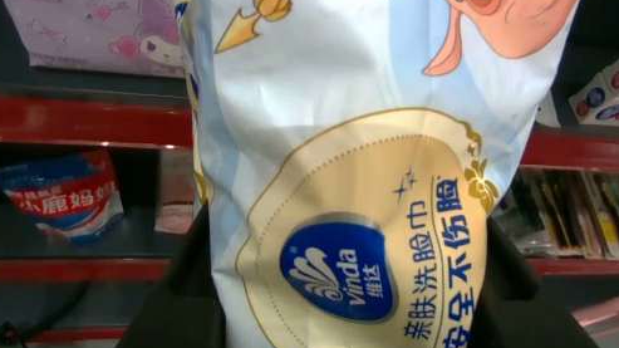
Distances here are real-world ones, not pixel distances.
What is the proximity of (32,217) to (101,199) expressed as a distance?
0.103m

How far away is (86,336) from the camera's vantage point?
0.934 metres

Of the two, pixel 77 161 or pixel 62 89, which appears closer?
pixel 62 89

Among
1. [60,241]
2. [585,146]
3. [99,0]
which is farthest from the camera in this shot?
[60,241]

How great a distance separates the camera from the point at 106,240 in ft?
2.242

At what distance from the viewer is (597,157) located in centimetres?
44.3

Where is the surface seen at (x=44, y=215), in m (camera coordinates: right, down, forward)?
(-0.402, 0.063, 0.607)

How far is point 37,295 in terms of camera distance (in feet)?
3.057

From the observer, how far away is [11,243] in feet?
2.119

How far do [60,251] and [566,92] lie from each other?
0.749 m

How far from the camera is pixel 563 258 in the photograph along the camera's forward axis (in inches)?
33.33

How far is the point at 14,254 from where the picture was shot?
0.639 meters

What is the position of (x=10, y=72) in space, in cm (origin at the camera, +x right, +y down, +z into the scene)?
(-24.3, -8.3, 32.8)

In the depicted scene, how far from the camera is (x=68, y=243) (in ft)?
2.189

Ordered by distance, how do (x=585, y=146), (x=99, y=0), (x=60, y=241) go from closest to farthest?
(x=99, y=0) < (x=585, y=146) < (x=60, y=241)

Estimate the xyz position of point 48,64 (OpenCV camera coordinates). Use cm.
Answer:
(-21.0, -8.8, 32.6)

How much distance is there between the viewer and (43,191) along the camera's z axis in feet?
1.897

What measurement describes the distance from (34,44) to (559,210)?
96.1 cm

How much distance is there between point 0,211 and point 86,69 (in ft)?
1.601

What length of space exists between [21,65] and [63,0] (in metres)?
0.093

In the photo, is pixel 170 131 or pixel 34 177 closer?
pixel 170 131

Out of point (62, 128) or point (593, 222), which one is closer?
point (62, 128)

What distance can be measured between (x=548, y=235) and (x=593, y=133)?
1.566ft
